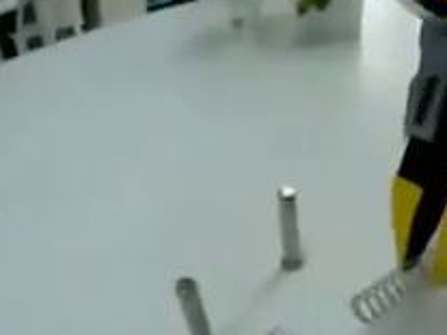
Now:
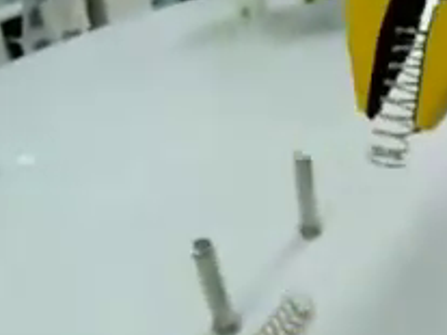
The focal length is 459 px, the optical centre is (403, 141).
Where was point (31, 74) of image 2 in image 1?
[23, 80]
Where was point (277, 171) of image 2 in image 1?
[262, 200]
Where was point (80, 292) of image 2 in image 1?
[69, 315]
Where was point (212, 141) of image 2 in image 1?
[200, 161]
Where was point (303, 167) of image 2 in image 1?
[287, 203]
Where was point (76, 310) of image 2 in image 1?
[65, 332]
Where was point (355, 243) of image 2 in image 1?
[337, 275]
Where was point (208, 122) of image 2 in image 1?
[196, 139]
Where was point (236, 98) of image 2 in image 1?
[225, 115]
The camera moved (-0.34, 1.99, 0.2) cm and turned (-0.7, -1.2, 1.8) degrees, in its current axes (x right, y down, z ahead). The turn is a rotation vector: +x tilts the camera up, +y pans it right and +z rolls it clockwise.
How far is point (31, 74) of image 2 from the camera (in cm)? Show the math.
Match in image 1: (23, 80)
Lens distortion: too large to triangulate
Depth ≈ 66.3 cm
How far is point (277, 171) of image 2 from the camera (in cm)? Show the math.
Match in image 1: (262, 200)
Lens distortion: too large to triangulate
Depth ≈ 36.5 cm
